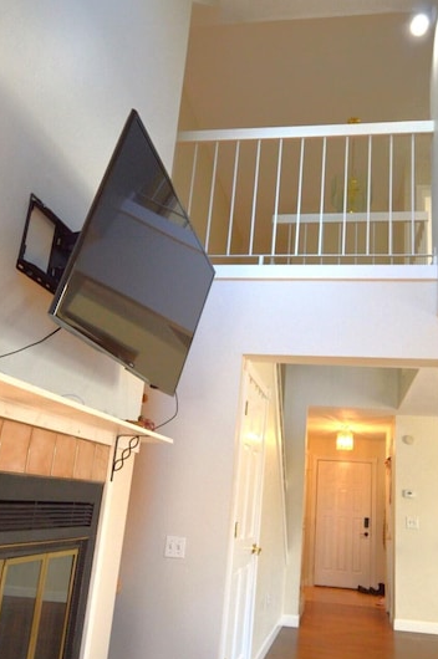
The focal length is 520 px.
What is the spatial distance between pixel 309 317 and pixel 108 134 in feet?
4.46

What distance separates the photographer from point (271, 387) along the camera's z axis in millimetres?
3890

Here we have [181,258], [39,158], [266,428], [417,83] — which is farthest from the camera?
[417,83]

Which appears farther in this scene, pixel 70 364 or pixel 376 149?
pixel 376 149

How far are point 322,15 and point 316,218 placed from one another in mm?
1681

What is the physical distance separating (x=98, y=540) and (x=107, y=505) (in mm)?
132

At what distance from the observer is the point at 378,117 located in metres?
5.19

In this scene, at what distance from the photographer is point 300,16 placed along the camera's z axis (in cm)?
392

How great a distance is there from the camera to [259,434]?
11.5ft

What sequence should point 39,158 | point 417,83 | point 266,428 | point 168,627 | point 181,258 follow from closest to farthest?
point 39,158 < point 181,258 < point 168,627 < point 266,428 < point 417,83

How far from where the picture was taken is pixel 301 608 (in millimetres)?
5663

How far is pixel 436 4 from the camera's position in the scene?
3.48 meters

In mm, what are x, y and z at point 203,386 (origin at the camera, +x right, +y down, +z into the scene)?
(-76, 321, 2852)

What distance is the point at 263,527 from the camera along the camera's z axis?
383cm

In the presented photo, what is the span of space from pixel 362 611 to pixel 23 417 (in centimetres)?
603

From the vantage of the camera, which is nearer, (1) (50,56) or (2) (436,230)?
(1) (50,56)

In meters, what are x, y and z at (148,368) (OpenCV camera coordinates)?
(-0.26, 0.16, 2.00)

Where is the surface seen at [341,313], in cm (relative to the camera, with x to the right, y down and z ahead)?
(69, -8, 281)

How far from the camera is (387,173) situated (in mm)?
5635

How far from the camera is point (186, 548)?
261cm

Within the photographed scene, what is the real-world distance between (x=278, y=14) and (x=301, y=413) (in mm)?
3676

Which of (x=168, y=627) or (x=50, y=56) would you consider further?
(x=168, y=627)

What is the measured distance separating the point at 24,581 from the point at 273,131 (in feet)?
9.11
